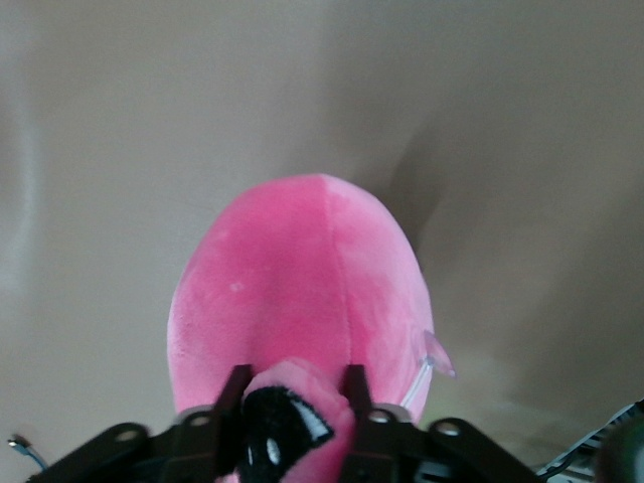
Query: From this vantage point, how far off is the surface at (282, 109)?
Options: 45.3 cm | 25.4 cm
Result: 45.3 cm
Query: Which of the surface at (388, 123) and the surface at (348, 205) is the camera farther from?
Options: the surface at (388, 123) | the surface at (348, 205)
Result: the surface at (388, 123)
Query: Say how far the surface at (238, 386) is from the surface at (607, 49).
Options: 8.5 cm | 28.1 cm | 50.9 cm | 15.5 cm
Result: 50.9 cm
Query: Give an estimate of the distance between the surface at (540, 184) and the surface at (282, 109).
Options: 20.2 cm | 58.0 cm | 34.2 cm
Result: 34.2 cm
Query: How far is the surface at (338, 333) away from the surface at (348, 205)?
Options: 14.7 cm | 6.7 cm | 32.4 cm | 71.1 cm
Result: 6.7 cm
